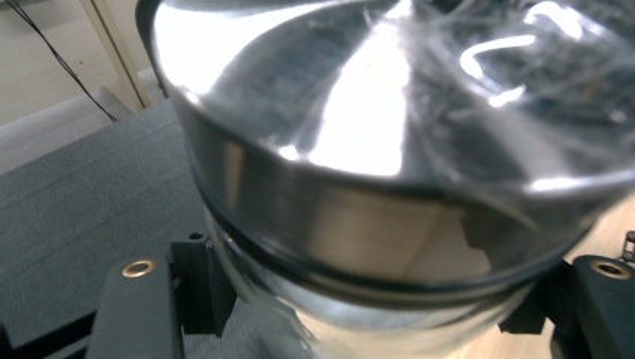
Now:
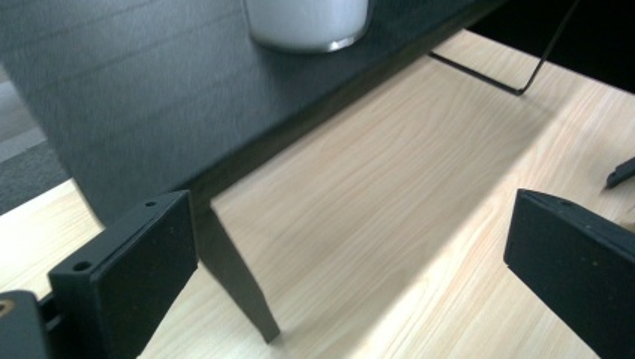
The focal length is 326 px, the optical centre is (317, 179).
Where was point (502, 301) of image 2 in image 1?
out of view
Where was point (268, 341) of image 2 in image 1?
out of view
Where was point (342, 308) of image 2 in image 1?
out of view
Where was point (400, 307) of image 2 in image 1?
out of view
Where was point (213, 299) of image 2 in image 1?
out of view
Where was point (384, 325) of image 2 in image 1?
out of view
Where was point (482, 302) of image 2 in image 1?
out of view
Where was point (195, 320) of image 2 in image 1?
out of view
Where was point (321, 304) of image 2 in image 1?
out of view
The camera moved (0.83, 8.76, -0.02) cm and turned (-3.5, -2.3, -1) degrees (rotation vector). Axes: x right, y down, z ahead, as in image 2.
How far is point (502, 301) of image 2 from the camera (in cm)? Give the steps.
In image 1: out of view, so can't triangulate
Depth ≈ 27.0 cm
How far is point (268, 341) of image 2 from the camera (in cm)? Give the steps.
In image 1: out of view, so can't triangulate
Depth ≈ 25.2 cm
